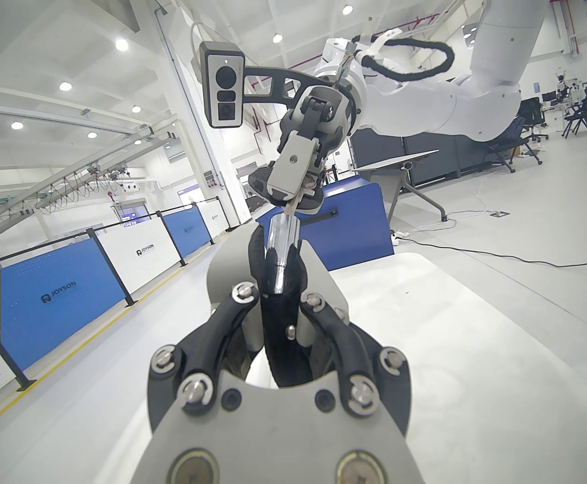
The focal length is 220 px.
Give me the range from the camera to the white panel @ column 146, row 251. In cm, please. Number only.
368

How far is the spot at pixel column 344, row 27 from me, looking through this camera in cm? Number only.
516

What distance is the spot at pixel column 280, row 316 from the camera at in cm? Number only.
11

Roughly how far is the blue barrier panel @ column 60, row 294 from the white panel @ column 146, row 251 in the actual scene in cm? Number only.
141

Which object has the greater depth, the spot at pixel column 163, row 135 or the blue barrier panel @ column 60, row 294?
spot at pixel column 163, row 135

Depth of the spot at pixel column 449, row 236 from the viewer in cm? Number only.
191

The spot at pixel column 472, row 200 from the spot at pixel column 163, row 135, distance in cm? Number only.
684

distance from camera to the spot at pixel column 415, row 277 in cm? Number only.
50

